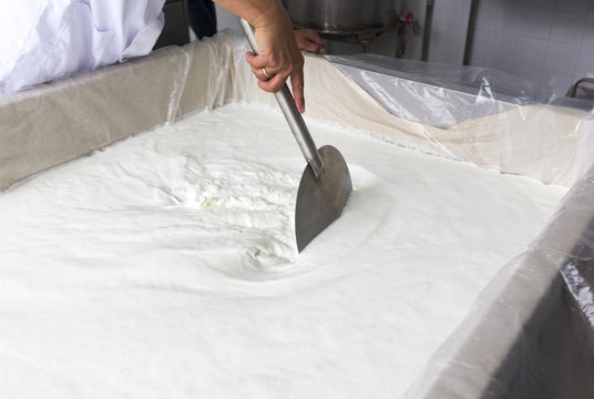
[request] depth of pixel 73,99 relative to the stainless steel paddle seen at 317,172, how much more
Use meters. Answer in JSON.
[reply] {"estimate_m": 0.24}
[request] Can you tell how far pixel 33,319 is from the camera? Use meters. Answer in JSON.
[reply] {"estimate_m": 1.33}
[request] Where along the depth axis is pixel 304,305, counting from the camera? Use meters. Answer in JSON.
[reply] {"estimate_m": 1.34}
[request] Guess how far pixel 16,202 is from the lens. Use meters. Answer in JSON.
[reply] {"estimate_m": 1.63}
[request] how far is pixel 16,202 from the stainless steel paddle seen at 317,172 in real life
Use meters. Answer in JSON.
[reply] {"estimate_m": 0.61}
